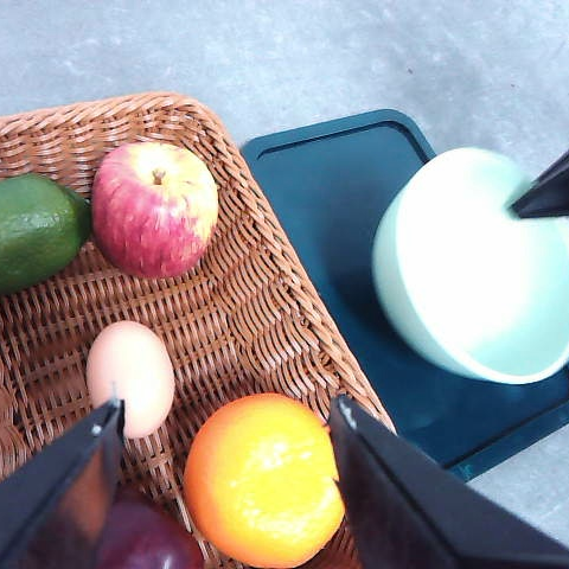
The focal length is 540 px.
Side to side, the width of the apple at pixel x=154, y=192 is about 2.6 inches.
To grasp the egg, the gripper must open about 1.7 inches.
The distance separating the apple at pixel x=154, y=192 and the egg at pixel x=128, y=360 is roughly 3.4 inches.
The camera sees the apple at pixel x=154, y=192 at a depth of 10.9 inches.
